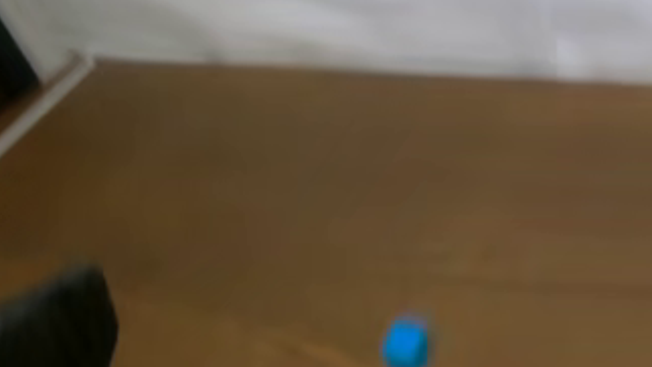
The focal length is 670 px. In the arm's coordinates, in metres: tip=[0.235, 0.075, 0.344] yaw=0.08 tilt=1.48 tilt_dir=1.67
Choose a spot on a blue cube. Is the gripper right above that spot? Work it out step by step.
Blue cube: at (403, 347)
Spot straight below the gripper: below the image
Offset right in the image: about -0.101 m
Offset up in the image: about 0.244 m
Image right, in the arm's axes = (cos(yaw), sin(yaw)) = (cos(0.08), sin(0.08)) = (0.997, 0.080)
Image up, in the arm's axes = (-sin(yaw), cos(yaw)) = (-0.080, 0.997)
Move = offset right * image right + offset up * image up = -0.101 * (0.997, 0.080) + 0.244 * (-0.080, 0.997) = (-0.120, 0.235) m
New position = tip + move = (0.235, 0.075) + (-0.120, 0.235) = (0.115, 0.310) m
Length of the move = sqrt((-0.120)^2 + 0.235^2) = 0.264 m
Lined up (within 0.02 m)? 0.264 >= 0.02, so no
